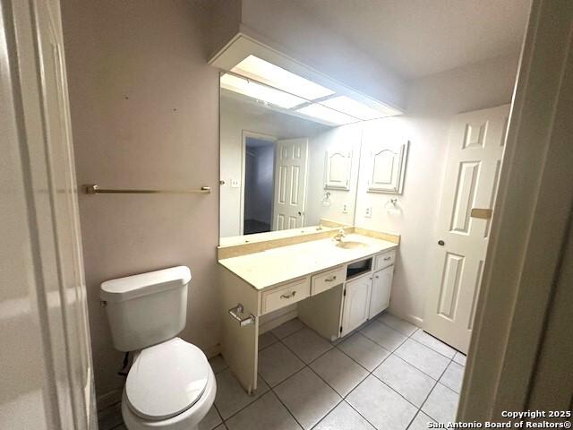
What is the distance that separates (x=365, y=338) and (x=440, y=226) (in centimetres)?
125

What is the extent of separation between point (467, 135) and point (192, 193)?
224cm

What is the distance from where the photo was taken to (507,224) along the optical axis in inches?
12.6

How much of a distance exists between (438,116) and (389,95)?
50cm

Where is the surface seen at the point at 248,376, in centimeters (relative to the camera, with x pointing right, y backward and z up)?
(-25, -143, -108)

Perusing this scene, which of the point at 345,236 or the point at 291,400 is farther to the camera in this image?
the point at 345,236

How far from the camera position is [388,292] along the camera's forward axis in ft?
7.63

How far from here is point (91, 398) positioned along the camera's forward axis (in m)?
0.83

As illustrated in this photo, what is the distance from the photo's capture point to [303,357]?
5.78 ft

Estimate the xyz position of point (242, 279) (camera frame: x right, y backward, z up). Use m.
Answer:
(-0.29, -1.40, -0.42)

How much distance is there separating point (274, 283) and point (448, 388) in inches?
59.3

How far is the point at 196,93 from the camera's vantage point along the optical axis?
1393 millimetres

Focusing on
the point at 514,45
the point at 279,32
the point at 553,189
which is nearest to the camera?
the point at 553,189

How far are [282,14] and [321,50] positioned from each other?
0.33 m

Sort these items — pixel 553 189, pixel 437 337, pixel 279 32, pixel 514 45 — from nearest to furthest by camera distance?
pixel 553 189 → pixel 279 32 → pixel 514 45 → pixel 437 337

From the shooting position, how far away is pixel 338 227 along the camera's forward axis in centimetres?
257

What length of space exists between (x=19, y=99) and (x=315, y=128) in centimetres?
233

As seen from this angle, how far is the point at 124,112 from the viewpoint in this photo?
1.18 metres

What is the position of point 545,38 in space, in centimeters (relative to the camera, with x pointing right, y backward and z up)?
(34, -28, 23)

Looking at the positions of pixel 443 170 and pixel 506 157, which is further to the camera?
pixel 443 170

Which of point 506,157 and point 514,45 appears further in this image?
point 514,45

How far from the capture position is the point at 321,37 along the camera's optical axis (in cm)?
140

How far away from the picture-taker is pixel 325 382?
5.09ft
